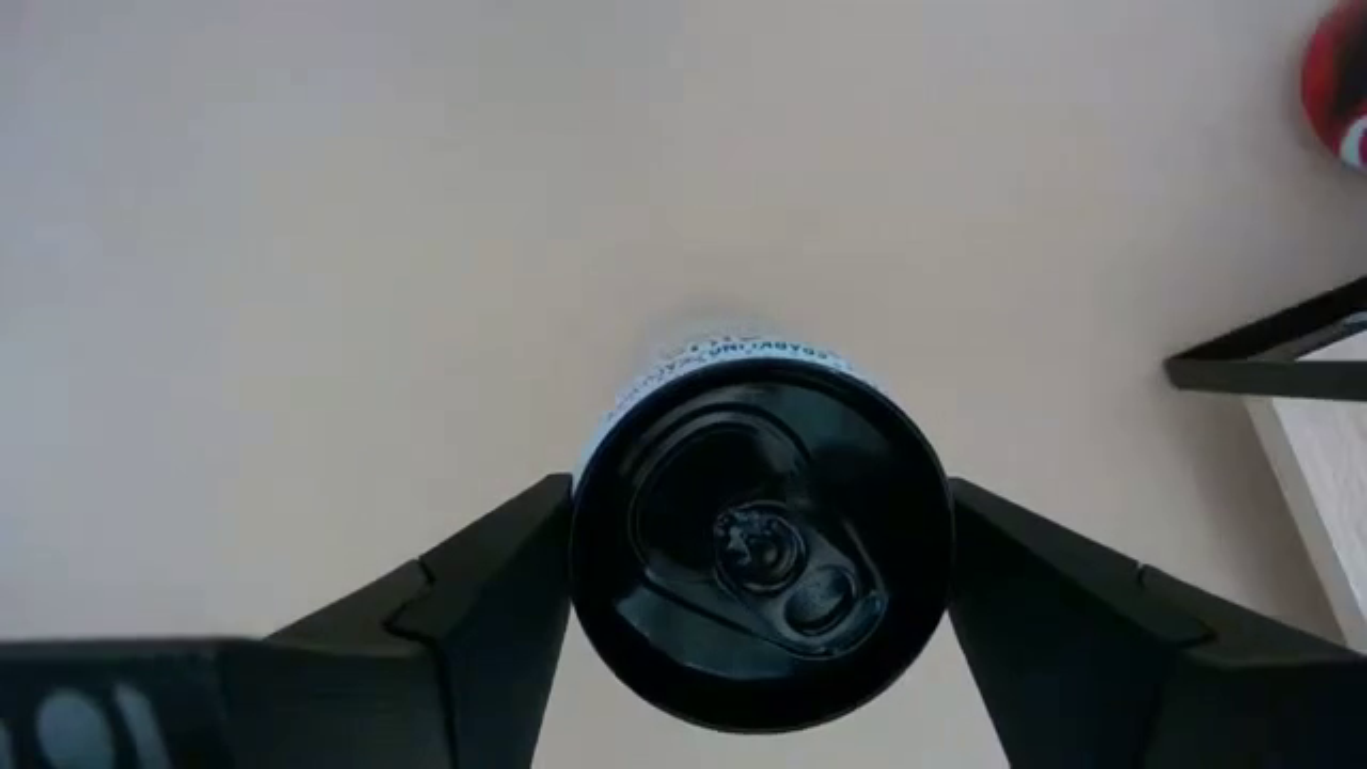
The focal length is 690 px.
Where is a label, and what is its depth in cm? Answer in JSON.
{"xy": [729, 349], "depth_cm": 9.3}
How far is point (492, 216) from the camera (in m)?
0.258
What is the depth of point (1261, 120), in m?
0.239
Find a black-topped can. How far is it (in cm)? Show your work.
Location: (761, 541)
Opposite edges: (573, 534), (951, 534)
Size in the image = 951 - 573 = 378 px
Real size ~ 5.2 cm
Distance from the camera = focal length * real size / size in the image = 690 * 5.2 / 378 = 9.5 cm
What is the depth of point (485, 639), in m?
0.070
